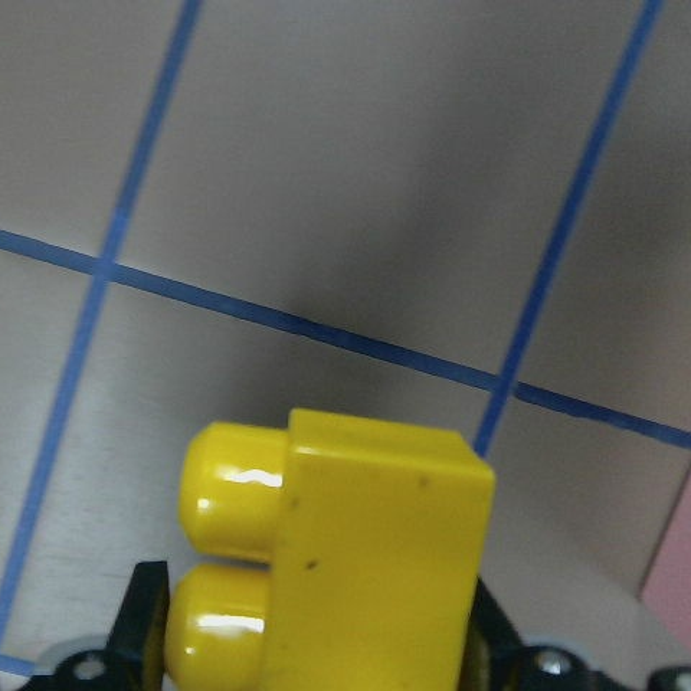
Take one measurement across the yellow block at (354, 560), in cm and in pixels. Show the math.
True size ≈ 5.1 cm
Opposite edges: (197, 545), (475, 573)
Apparent size = sqrt((475 - 197)^2 + (573 - 545)^2) = 279 px
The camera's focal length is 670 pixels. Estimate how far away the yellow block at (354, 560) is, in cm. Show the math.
Depth = focal length * true size / apparent size = 670 * 5.1 / 279 = 12.2 cm
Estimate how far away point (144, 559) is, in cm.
39.1
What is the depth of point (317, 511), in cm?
11.6
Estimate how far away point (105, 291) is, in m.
0.371
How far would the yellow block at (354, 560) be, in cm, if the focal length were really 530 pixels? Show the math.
Depth = focal length * true size / apparent size = 530 * 5.1 / 279 = 9.7 cm
